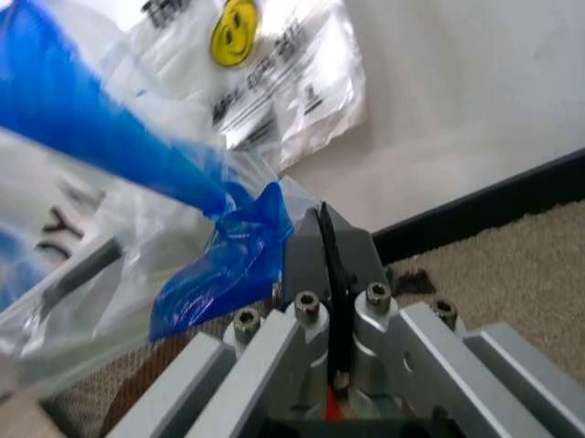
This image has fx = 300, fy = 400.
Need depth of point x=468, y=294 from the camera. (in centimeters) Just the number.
37.7

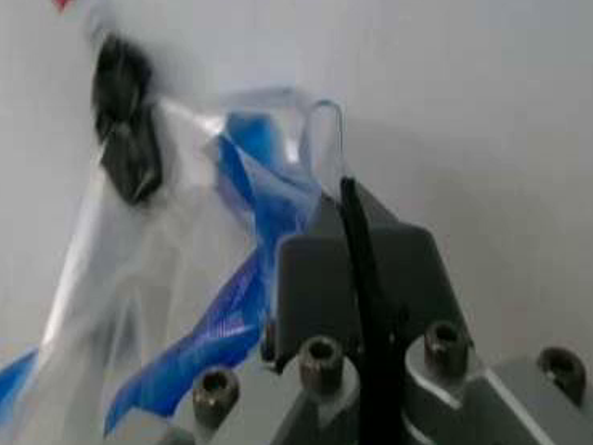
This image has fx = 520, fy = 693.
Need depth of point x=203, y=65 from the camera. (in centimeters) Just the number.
48.7

